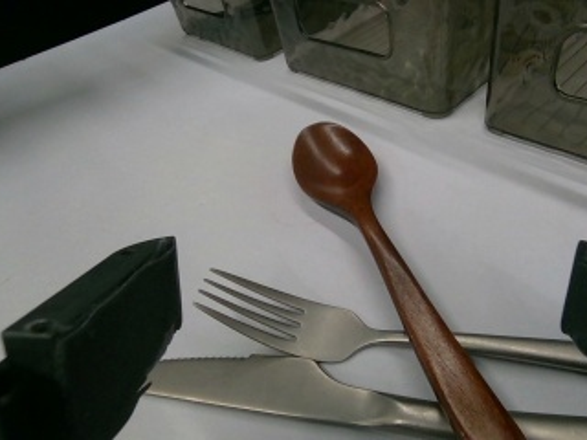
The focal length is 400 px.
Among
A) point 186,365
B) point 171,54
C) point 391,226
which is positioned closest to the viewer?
point 186,365

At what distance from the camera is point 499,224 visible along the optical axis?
16.4 centimetres

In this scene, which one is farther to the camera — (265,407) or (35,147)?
(35,147)

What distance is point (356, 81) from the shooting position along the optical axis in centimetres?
26.2

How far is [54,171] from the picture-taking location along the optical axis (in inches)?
11.73

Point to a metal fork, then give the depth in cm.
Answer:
(309, 321), 15.6 cm

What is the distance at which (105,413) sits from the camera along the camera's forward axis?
0.063 m

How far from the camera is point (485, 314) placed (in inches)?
5.47

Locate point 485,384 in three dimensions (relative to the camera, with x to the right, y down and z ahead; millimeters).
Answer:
(57, 49, 113)

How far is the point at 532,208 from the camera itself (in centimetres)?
16.5

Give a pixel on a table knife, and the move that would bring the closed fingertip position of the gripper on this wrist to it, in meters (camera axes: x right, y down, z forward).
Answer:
[263,385], offset (-0.030, 0.052, 0.031)

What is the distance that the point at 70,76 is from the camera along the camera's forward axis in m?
0.434

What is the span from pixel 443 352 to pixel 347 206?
0.076 metres

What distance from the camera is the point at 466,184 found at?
185mm

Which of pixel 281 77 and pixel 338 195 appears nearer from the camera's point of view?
pixel 338 195

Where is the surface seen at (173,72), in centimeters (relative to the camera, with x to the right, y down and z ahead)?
(-10.9, -13.5, 37.6)

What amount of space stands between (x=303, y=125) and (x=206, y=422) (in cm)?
18.0

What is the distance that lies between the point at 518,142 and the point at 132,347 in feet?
0.662

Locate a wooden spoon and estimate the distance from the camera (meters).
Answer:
[382,252], 0.155 meters

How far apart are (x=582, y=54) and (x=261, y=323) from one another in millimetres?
257
